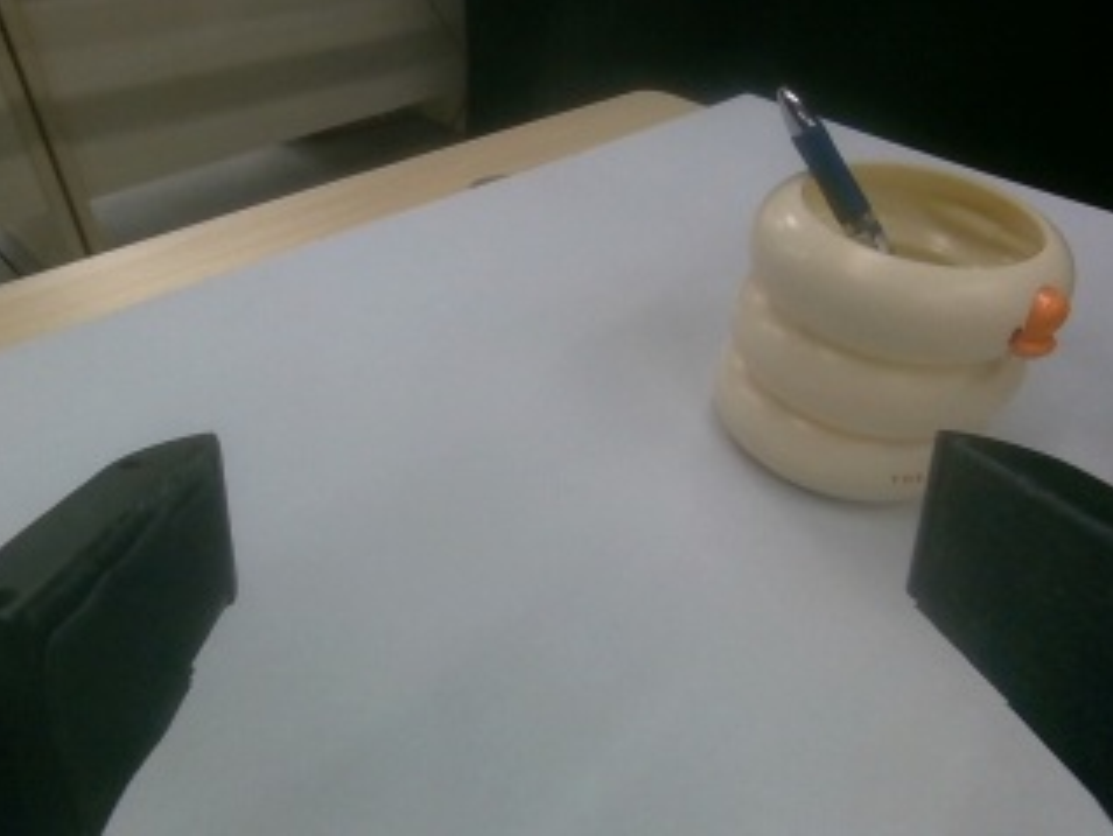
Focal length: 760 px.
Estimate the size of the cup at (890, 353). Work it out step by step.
True size: about 12.8 cm
Endpoints: (856, 498), (935, 168)
Apparent size = sqrt((935 - 856)^2 + (498 - 168)^2) = 339 px
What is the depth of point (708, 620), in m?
0.248
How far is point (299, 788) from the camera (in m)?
0.206
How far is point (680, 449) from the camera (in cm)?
30.8
